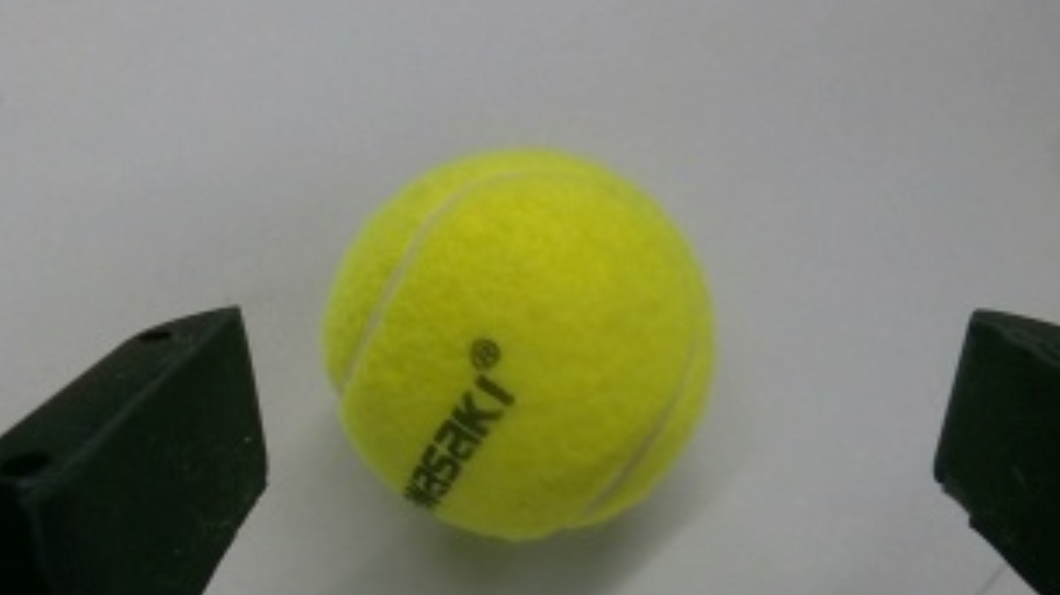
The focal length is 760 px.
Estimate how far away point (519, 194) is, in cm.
10.7
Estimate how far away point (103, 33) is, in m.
0.20
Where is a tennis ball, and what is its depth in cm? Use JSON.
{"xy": [519, 337], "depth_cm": 10.2}
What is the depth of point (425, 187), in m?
0.12
